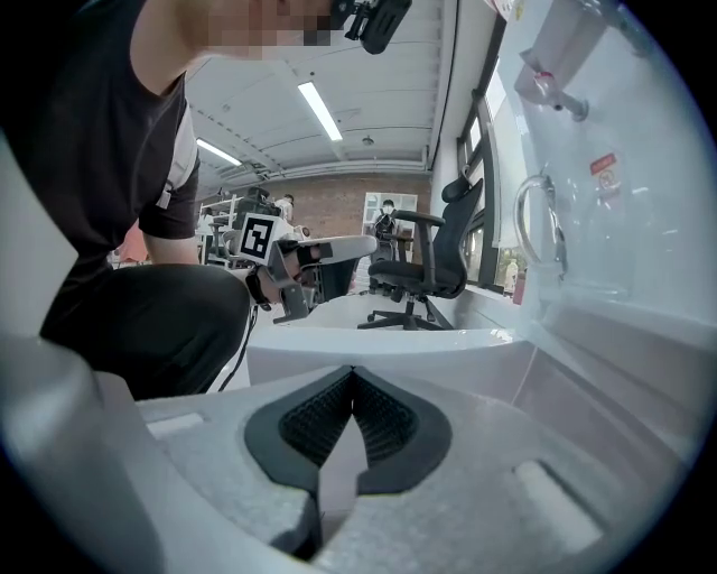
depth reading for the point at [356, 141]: 2.90 metres.
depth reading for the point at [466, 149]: 1.78 metres.
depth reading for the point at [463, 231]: 0.78 metres.
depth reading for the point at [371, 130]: 2.60 metres.
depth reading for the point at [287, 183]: 3.87 metres.
